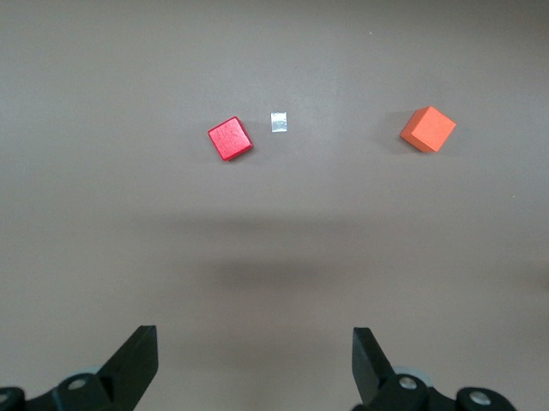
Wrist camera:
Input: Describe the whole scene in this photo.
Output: A red block and an orange block rest on a plain grey surface, with a small shiny silvery-white square between them. Two black gripper fingers reach in from the bottom corners, and nothing is held between them.
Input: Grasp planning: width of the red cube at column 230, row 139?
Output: 50 mm
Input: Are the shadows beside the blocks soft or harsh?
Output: Soft
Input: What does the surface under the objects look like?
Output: It is a plain, smooth grey surface with a slight sheen.
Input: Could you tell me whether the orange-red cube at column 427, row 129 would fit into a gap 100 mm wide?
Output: yep
